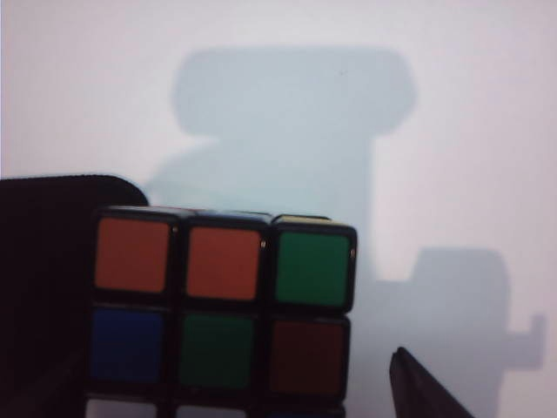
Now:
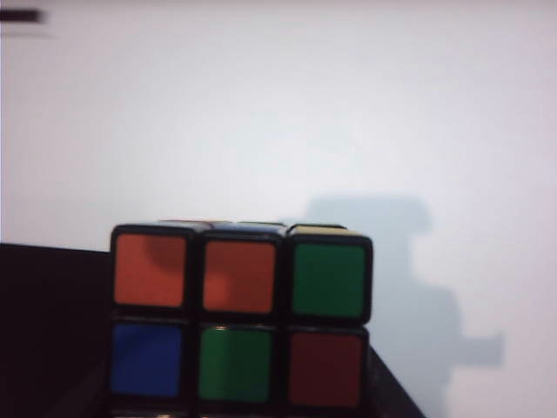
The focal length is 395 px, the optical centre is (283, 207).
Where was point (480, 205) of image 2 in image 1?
[502, 12]
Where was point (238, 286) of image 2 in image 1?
moved
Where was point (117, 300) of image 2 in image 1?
on the gripper
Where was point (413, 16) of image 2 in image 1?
out of view
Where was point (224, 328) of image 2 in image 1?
moved
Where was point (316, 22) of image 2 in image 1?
out of view
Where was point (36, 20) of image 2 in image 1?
out of view
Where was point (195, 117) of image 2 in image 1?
out of view
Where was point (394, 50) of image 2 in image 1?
out of view
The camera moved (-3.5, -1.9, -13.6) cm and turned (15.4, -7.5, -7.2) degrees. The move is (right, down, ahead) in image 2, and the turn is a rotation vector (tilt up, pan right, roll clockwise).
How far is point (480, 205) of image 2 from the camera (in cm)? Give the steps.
Match in image 1: (502, 12)
Lens distortion: small
Corrected for the turn = (502, 12) rotated by (-15.4, 7.5, 7.2) degrees = (570, 151)
Shift in x = 570 - 480 = 90 px
Pixels from centre = 570 - 283 = 287 px
Depth = (focal length × move right - pixels from centre × move ahead) / shift = (395 × (-3.5) - 287 × (-13.6)) / 90 = (-1382.5 - (-3903.2)) / 90 = 2520.7 / 90 = 28.0 cm
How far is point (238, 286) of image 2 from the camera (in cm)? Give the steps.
Match in image 1: it moved, so can't triangulate
Estimated depth ≈ 8.5 cm
